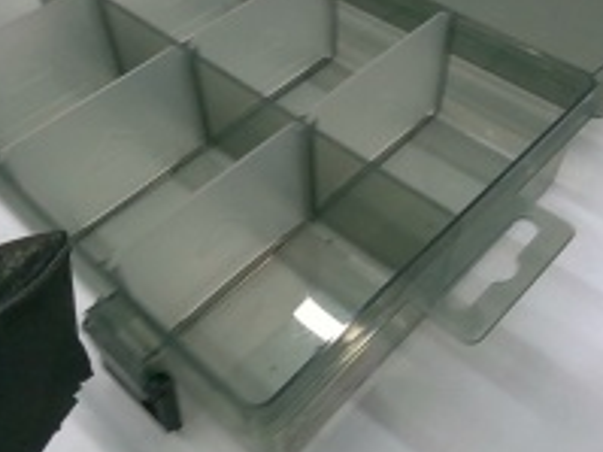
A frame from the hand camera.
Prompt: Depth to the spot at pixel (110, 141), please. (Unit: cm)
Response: 19.3 cm

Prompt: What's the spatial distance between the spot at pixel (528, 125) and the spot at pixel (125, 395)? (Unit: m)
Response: 0.145 m

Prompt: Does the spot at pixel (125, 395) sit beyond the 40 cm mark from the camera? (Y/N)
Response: N

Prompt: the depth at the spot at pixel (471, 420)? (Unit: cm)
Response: 16.3 cm

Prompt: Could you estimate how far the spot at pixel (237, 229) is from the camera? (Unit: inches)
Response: 7.0 in

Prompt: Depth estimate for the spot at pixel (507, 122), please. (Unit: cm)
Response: 21.5 cm

